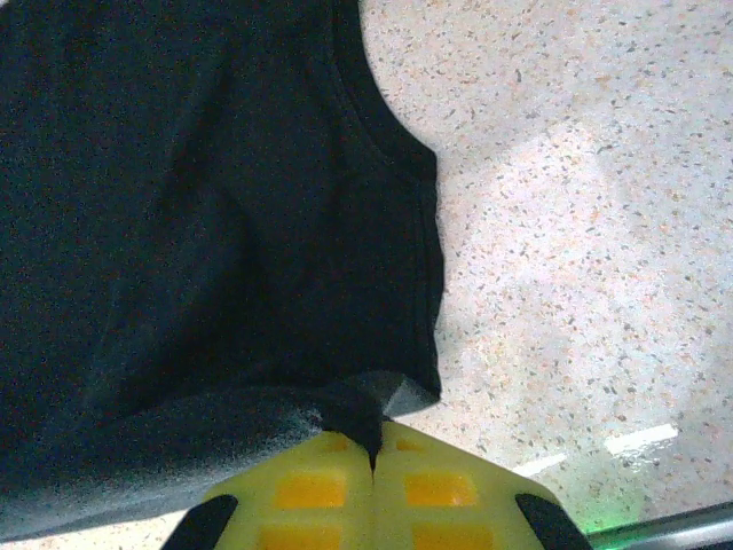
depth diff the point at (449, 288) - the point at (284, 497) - 8 in
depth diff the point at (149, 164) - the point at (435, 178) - 2 in
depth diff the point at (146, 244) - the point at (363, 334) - 2 in
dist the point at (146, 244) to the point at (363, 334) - 7 in
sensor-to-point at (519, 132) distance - 10 in
